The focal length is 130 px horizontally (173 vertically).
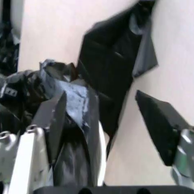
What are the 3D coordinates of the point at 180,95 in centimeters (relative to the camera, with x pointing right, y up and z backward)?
(23.5, 0.2, -38.7)

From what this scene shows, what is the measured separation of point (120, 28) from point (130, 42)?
1.68 inches

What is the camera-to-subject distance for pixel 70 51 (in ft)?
1.80

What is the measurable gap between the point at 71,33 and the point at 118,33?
22.8 cm

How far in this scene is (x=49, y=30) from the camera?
0.58 m

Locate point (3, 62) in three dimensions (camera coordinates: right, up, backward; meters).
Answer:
(-0.638, 0.175, -0.851)

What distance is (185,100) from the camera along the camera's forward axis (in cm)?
38.4

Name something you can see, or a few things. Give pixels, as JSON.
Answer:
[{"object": "garbage bag", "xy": [73, 100]}]

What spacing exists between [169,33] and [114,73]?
0.548 ft

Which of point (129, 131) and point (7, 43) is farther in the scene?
point (7, 43)

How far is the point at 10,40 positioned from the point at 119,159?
3.291 feet

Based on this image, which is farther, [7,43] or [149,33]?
[7,43]

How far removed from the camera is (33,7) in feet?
1.99

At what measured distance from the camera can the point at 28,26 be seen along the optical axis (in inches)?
25.58

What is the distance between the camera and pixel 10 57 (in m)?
0.88

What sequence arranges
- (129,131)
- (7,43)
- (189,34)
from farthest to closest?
1. (7,43)
2. (129,131)
3. (189,34)

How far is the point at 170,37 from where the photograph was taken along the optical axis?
14.71 inches

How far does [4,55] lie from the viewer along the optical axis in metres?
0.87
